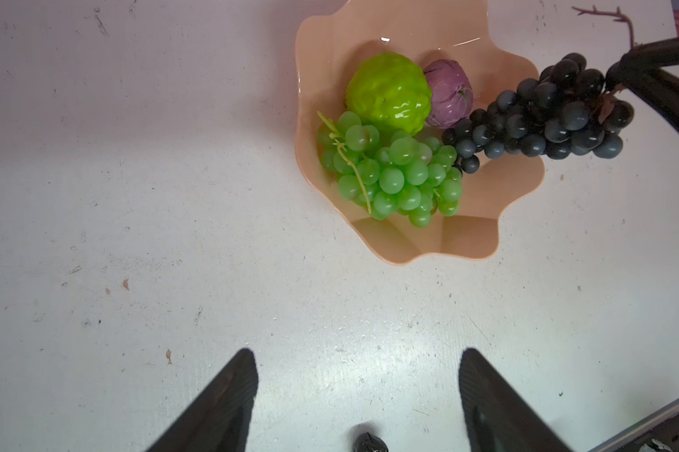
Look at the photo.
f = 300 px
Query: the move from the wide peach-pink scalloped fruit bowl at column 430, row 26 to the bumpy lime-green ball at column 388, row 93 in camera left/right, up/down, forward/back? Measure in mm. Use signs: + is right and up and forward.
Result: [-49, -83, -61]
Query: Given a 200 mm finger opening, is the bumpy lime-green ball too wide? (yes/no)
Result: No.
